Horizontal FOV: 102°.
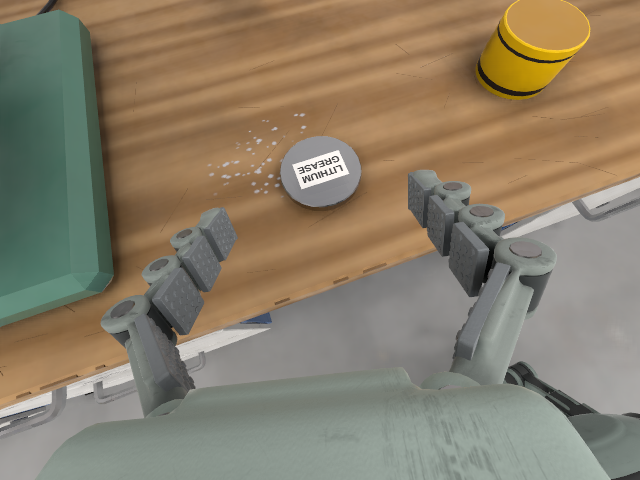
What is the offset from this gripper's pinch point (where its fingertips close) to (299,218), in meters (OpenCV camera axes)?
(-0.018, -0.005, 0.108)

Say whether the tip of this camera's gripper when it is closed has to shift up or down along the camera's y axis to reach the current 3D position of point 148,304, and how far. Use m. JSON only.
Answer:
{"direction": "down", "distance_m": 0.039}

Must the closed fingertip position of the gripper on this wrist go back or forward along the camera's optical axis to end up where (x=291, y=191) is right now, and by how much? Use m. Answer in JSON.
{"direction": "forward", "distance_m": 0.106}

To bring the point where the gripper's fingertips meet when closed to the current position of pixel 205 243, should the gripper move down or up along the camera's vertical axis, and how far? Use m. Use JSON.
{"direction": "down", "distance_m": 0.018}

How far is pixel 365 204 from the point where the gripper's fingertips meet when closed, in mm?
122

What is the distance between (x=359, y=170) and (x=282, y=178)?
7.7cm

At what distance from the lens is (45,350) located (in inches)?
8.91

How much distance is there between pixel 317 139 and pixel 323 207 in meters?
0.078

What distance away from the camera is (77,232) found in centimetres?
22.1

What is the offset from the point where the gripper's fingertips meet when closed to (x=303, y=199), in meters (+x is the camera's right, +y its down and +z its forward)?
(-0.014, -0.023, 0.103)

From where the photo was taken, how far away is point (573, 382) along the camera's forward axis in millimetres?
899

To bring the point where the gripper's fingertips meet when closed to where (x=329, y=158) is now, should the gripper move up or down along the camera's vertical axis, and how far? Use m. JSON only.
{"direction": "up", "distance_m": 0.067}

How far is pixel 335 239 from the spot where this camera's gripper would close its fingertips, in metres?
0.103

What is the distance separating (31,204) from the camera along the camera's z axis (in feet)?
0.743

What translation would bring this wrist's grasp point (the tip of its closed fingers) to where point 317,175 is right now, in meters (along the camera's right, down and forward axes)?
(0.000, -0.048, 0.110)

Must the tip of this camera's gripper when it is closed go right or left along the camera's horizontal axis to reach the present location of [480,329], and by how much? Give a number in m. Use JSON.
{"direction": "right", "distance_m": 0.040}

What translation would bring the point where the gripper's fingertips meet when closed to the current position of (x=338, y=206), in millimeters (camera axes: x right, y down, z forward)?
(20, -17, 108)

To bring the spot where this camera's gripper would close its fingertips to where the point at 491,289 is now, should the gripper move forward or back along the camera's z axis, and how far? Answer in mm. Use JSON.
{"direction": "back", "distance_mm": 79}

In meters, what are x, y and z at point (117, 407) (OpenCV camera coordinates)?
(-0.718, 0.594, 0.922)

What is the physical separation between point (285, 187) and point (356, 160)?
7.7cm
